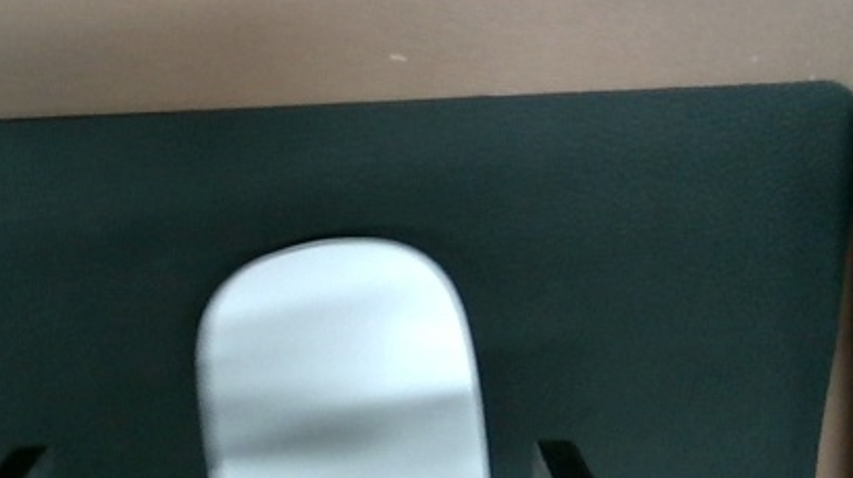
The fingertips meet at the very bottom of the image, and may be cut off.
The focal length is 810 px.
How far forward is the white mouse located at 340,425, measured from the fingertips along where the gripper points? Approx. 0.7 cm.
